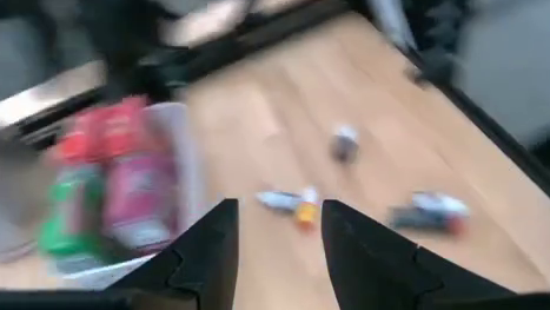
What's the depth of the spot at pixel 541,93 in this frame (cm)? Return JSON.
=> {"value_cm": 145.7}
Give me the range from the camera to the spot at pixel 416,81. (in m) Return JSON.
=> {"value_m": 0.508}
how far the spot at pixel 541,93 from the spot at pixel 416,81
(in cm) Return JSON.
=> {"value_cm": 124.2}
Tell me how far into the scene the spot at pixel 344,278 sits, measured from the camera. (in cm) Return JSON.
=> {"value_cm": 8.9}
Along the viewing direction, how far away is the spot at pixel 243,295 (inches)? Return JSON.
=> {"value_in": 15.3}
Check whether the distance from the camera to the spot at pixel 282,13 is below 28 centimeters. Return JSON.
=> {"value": false}
